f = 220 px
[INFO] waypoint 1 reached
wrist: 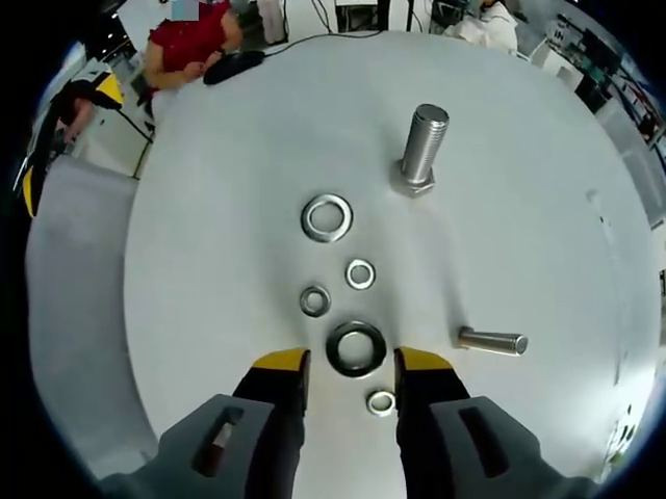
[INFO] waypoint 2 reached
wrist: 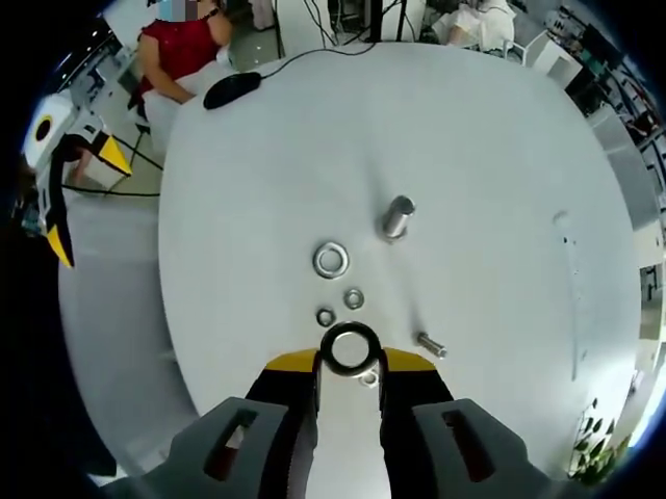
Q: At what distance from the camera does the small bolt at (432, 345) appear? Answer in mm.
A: In this image, the depth of the small bolt at (432, 345) is roughly 164 millimetres.
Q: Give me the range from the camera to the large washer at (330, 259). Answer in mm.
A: From the lens, the large washer at (330, 259) is about 224 millimetres away.
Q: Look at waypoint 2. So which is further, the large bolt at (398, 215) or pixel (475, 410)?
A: Out of the large bolt at (398, 215) and pixel (475, 410), the one further from the camera is the large bolt at (398, 215).
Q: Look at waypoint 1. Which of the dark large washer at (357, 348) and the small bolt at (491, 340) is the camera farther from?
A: Looking at the dark large washer at (357, 348) and the small bolt at (491, 340), the one further back is the dark large washer.
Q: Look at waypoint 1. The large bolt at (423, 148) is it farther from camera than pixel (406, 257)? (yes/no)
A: No
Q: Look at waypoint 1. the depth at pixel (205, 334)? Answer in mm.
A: The distance from the camera to pixel (205, 334) comes out to 136 millimetres.
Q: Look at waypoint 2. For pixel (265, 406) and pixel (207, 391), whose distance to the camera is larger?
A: Of the two, pixel (265, 406) and pixel (207, 391), the farther is pixel (207, 391).
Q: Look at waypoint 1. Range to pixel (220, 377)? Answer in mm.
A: Relative to the camera, pixel (220, 377) sits at a depth of 127 millimetres.
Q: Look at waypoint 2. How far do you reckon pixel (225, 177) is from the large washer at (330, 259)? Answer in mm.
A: The segment joining pixel (225, 177) and the large washer at (330, 259) has a length of 179 millimetres.
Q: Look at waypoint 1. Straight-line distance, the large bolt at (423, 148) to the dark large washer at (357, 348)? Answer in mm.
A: The distance separating the large bolt at (423, 148) and the dark large washer at (357, 348) is roughly 127 millimetres.
